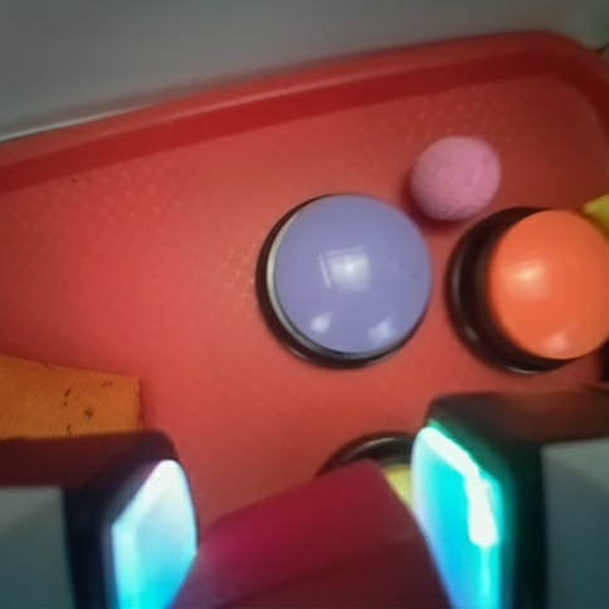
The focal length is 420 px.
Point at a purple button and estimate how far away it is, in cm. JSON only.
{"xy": [349, 267], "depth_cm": 18.2}
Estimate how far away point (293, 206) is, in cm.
21.9
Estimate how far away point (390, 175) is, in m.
0.22
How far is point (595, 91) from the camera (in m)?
0.23
